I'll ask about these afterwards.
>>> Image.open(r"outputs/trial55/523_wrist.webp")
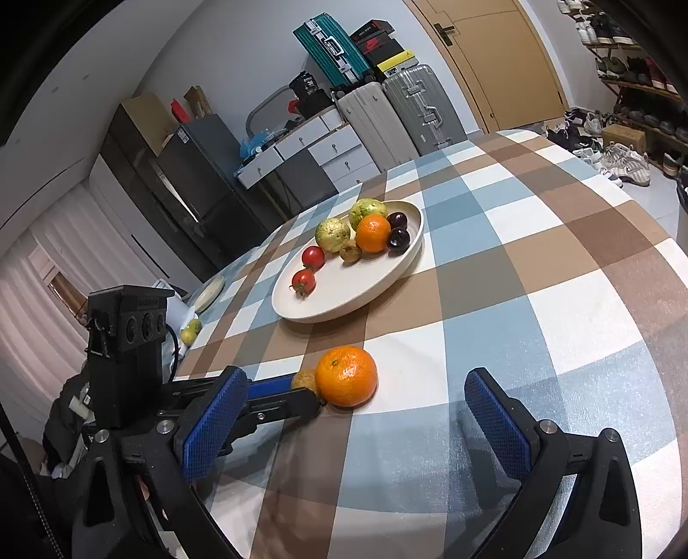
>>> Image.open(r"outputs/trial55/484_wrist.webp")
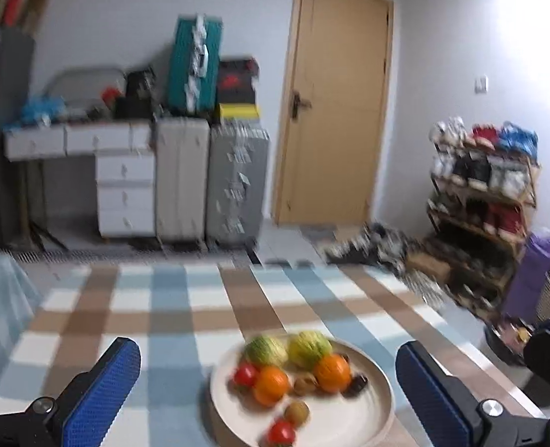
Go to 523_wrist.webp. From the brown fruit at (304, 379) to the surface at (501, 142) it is 48.3 centimetres.
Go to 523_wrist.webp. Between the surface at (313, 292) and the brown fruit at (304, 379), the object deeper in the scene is the surface at (313, 292).
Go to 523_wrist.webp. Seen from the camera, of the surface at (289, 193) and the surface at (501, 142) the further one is the surface at (289, 193).
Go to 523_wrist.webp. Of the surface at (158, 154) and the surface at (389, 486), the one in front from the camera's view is the surface at (389, 486).
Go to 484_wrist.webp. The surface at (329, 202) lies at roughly 261.0 centimetres from the camera.
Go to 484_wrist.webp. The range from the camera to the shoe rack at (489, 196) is 136.4 centimetres.
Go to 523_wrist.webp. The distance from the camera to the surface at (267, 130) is 187.6 centimetres.
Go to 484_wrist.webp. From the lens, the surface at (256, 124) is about 185.4 centimetres away.
